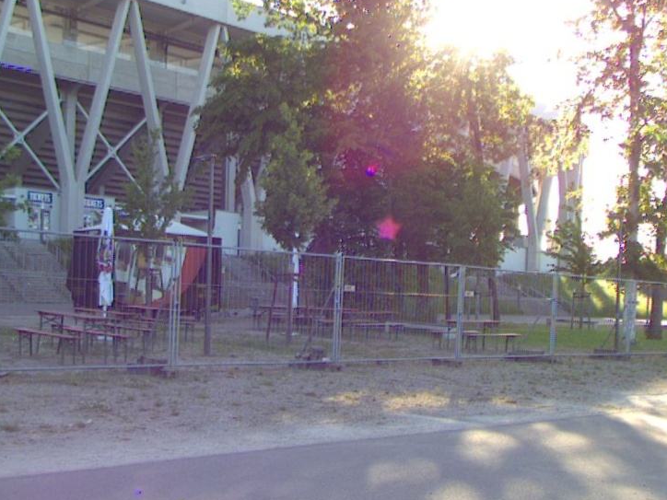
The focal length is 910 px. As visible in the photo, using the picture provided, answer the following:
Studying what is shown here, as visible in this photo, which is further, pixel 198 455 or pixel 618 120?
pixel 618 120

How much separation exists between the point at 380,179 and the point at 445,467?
28.7 meters

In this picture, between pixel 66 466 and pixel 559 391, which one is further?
pixel 559 391

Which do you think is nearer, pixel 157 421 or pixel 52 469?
pixel 52 469

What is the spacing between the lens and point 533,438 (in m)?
9.37

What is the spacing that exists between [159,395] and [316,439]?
3280 mm

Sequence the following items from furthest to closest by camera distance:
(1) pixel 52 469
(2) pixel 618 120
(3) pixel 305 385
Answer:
1. (2) pixel 618 120
2. (3) pixel 305 385
3. (1) pixel 52 469

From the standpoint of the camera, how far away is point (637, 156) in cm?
3269

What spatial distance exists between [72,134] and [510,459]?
64.8 meters

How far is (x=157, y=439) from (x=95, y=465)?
1336mm

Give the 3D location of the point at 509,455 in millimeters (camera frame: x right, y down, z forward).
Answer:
(1567, 1789, 8308)

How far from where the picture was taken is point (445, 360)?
1834 centimetres

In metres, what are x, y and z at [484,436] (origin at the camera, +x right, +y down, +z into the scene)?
(1.51, 1.83, 9.34)

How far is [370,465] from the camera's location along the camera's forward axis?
741 centimetres

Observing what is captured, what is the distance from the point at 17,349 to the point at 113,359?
2.20m

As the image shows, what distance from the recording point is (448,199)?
34.7 meters

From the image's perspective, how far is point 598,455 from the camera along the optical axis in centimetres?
852

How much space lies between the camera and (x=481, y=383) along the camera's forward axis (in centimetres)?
1489

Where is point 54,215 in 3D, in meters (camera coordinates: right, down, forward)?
(-18.54, -2.20, 59.71)

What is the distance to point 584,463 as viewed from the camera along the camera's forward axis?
807 centimetres

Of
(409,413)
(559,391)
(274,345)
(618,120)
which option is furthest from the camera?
(618,120)

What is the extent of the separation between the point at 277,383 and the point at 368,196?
924 inches

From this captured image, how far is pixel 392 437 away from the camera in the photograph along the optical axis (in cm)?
896
